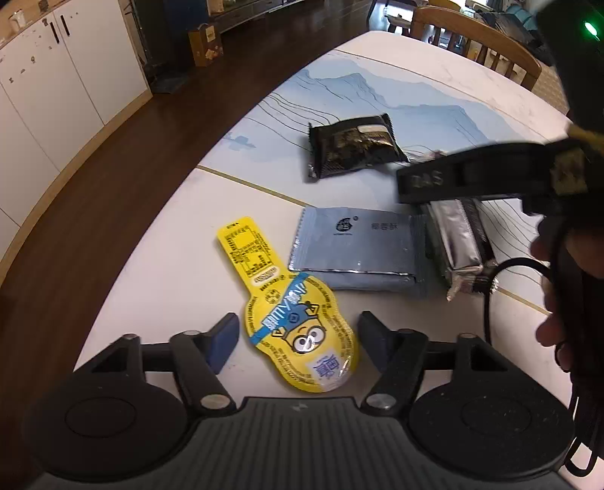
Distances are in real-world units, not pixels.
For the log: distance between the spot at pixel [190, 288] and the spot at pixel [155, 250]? 4.4 centimeters
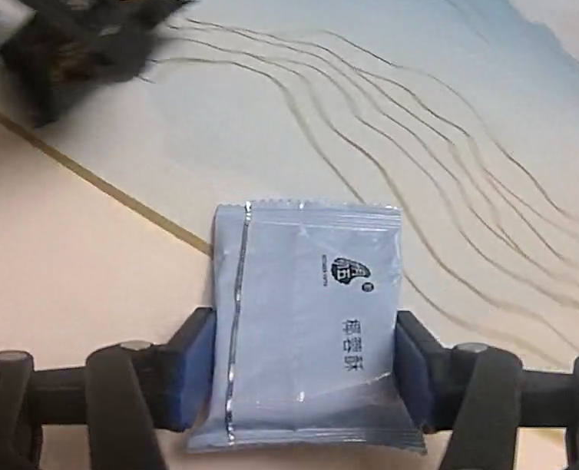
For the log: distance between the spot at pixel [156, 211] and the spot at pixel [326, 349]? 9.3 centimeters
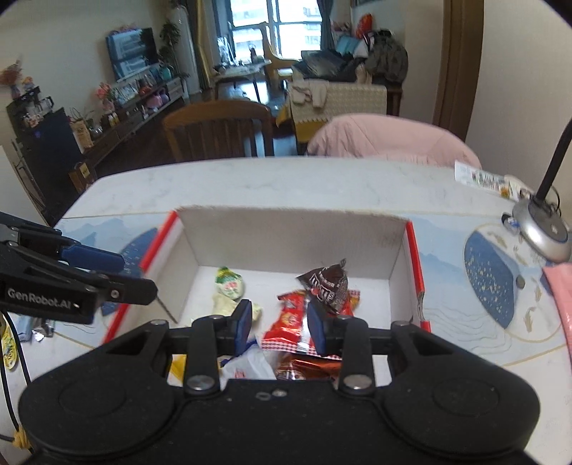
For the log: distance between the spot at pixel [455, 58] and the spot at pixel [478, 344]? 211.0 centimeters
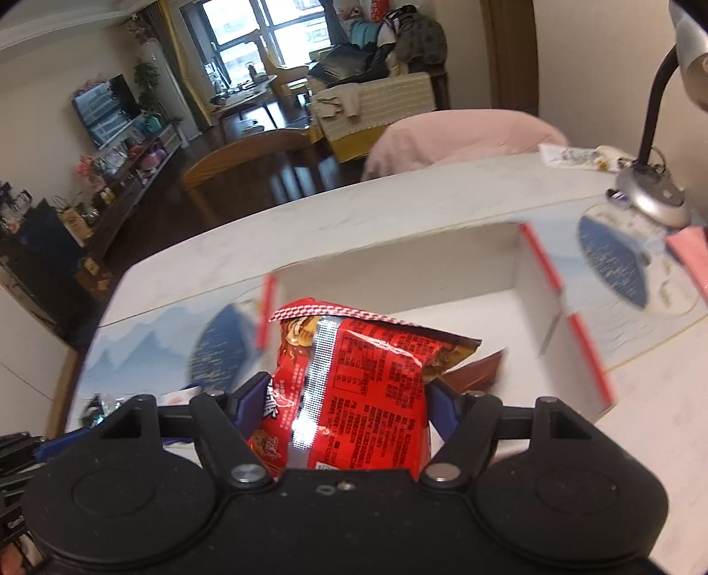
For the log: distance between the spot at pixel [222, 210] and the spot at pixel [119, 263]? 186.8 centimeters
